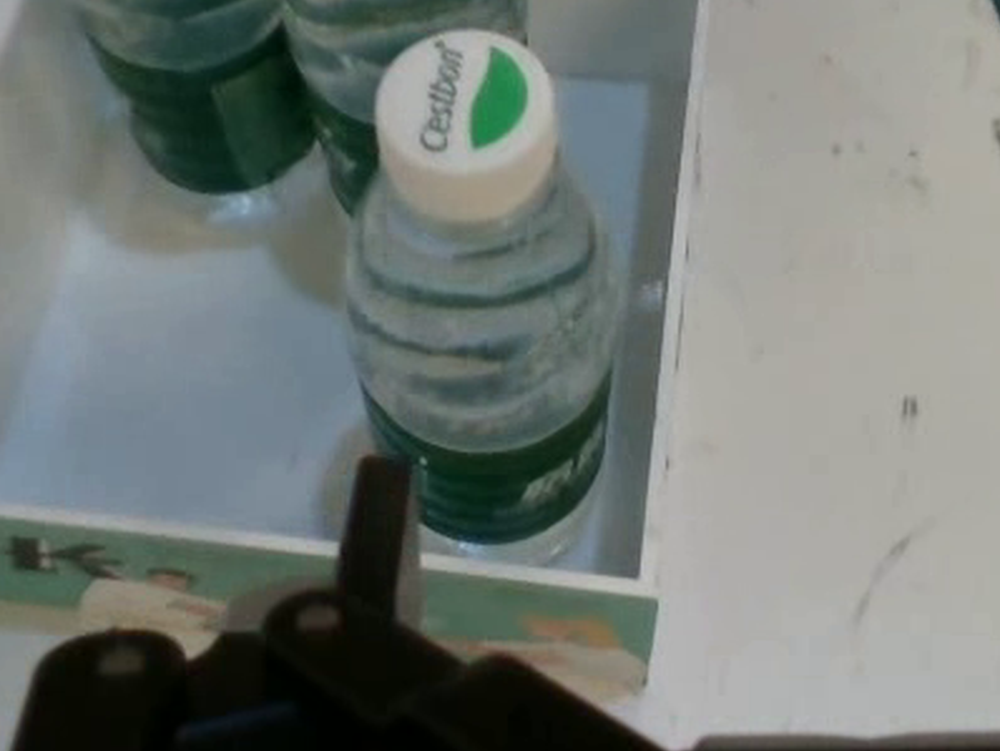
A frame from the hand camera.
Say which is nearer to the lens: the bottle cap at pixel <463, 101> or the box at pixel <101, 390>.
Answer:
The bottle cap
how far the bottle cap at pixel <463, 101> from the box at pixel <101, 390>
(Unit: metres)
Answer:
Roughly 0.227 metres
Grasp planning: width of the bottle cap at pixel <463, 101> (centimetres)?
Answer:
Roughly 3.2 centimetres
